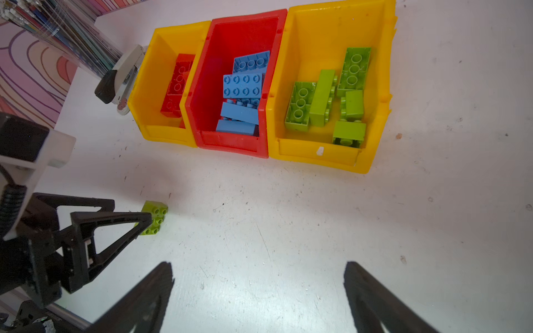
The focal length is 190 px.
How far must I translate sideways so my jaws align with the yellow bin at (324, 28)? 0.094 meters right
find the forward offset of the blue brick at (237, 127) from the fingertips along the gripper's pointing direction 0.209 meters
by how far is the blue brick at (237, 127) above or below the gripper axis in the wrist cam image 0.010 meters up
Is the green brick at (324, 91) leftwards compared to the claw? True or false? false
Tell me the along-axis distance from the gripper's tips to the blue lego at (243, 86). 0.237 meters
What side-to-side motion aligns the claw with the blue lego at (243, 86)? 0.017 meters left
Give the along-axis distance from the fingertip plane to the green brick at (324, 91). 0.198 meters
Forward gap along the approach axis between gripper tips and the yellow bin at (324, 28)? 0.234 meters
